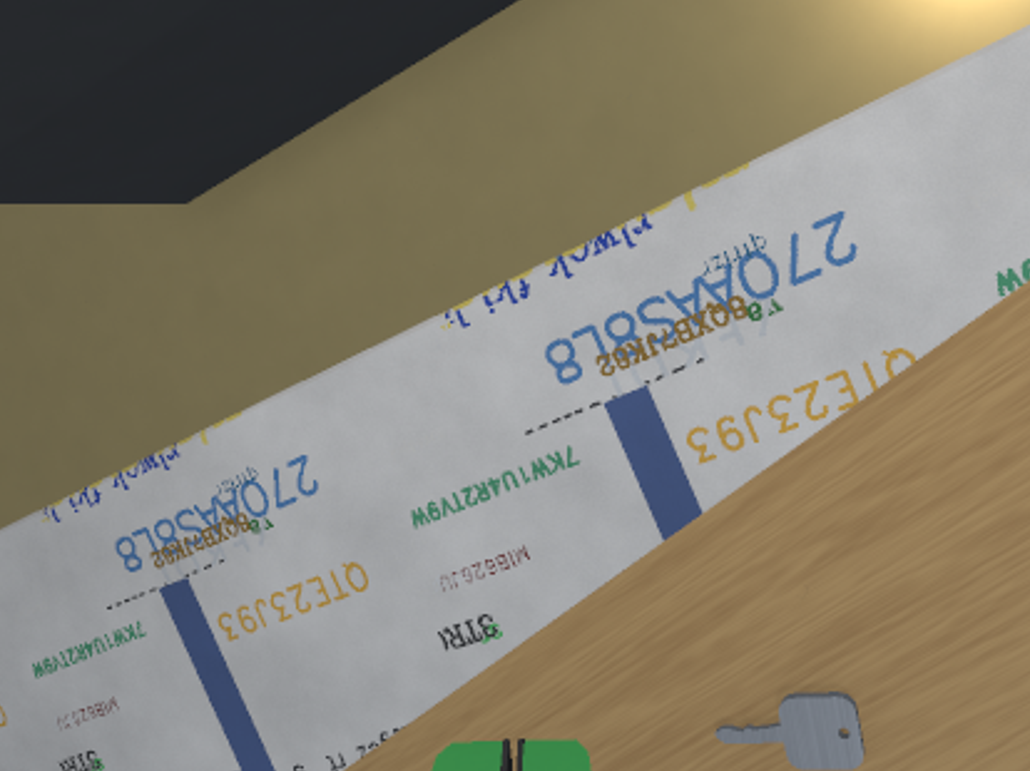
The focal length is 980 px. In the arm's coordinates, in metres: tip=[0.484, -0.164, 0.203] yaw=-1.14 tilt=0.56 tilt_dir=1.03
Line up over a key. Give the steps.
Key: pixel (809, 732)
Where the gripper would land: (822, 373)
Gap right in the image ≈ -0.002 m
Gap up in the image ≈ -0.124 m
Image right, in the arm's axes = (cos(yaw), sin(yaw)) = (cos(-1.14), sin(-1.14)) = (0.418, -0.909)
Image up, in the arm's axes = (-sin(yaw), cos(yaw)) = (0.909, 0.418)
Move = gap right × image right + gap up × image up = -0.002 × (0.418, -0.909) + (-0.124) × (0.909, 0.418) = (-0.114, -0.050) m
New position = tip + move = (0.484, -0.164) + (-0.114, -0.050) = (0.370, -0.214) m
Length of the move = √((-0.114)² + (-0.050)²) = 0.124 m
Lined up before moving (within 0.02 m)? 0.124 ≥ 0.02, so no
